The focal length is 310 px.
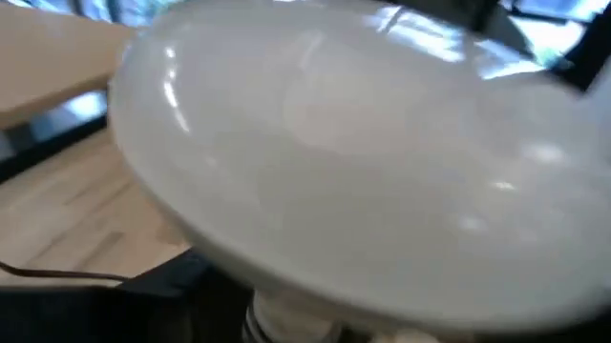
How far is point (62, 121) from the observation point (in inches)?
21.00

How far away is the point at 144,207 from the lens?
0.429 m

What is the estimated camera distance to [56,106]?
0.537 metres

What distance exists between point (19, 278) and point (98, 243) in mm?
74

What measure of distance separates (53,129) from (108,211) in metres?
0.227

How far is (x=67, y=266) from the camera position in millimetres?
337

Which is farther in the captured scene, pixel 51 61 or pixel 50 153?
pixel 51 61

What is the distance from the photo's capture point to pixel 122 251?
364 millimetres

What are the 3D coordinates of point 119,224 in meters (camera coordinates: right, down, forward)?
(-0.243, 0.065, 0.396)

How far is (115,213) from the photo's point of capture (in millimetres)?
411

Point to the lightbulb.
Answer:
(353, 163)

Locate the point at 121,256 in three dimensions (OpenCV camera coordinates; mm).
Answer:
(-217, 96, 356)

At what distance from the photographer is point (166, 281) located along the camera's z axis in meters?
0.062

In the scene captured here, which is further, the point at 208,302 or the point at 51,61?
the point at 51,61

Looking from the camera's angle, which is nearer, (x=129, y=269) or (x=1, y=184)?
(x=129, y=269)

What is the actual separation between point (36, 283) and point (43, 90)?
0.371m

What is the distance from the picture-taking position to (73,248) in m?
0.356

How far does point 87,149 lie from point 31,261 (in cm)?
24.5
